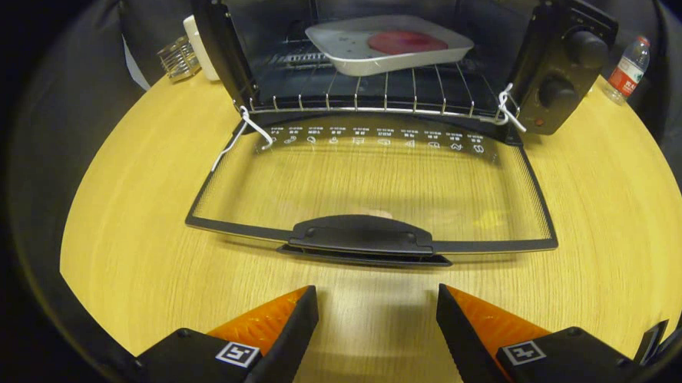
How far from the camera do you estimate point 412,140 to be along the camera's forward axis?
0.21 m

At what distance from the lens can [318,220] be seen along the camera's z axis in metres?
0.14

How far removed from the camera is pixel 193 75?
0.40 meters

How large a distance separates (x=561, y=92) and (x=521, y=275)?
0.558 feet

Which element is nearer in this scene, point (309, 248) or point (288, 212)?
point (309, 248)

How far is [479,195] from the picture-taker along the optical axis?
16.9 centimetres

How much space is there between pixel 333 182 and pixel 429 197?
0.07m

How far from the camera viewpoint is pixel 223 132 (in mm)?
250

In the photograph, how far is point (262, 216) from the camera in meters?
0.18

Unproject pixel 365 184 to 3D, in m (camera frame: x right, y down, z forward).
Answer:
(0.019, -0.006, 0.187)

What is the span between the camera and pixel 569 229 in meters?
0.14

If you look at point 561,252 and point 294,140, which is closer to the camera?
point 561,252

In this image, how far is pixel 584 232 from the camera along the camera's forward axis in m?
0.13

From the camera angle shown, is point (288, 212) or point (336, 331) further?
point (288, 212)

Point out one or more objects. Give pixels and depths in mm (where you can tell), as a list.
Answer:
- white tray (352, 60)
- plastic water bottle (630, 69)
- black toaster oven (560, 63)
- black handle (361, 236): 127 mm
- wire rack (382, 97)
- white block (200, 48)

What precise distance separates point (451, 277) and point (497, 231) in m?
0.05

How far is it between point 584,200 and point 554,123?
9.3 centimetres

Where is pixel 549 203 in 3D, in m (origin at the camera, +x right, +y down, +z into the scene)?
(0.174, 0.013, 0.154)
